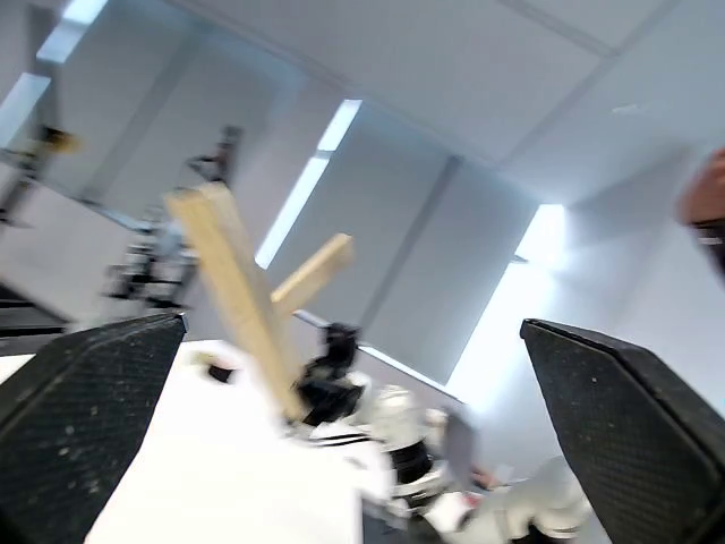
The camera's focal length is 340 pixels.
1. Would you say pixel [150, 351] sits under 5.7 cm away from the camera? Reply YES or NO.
NO
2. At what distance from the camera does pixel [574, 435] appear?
7.5 cm
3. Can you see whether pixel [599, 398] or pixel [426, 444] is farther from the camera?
pixel [426, 444]
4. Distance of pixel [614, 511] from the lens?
6.2 cm
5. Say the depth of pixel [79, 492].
5.8 cm
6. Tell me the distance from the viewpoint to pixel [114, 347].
6.7 cm
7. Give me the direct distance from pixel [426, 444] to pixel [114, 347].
46.4 cm
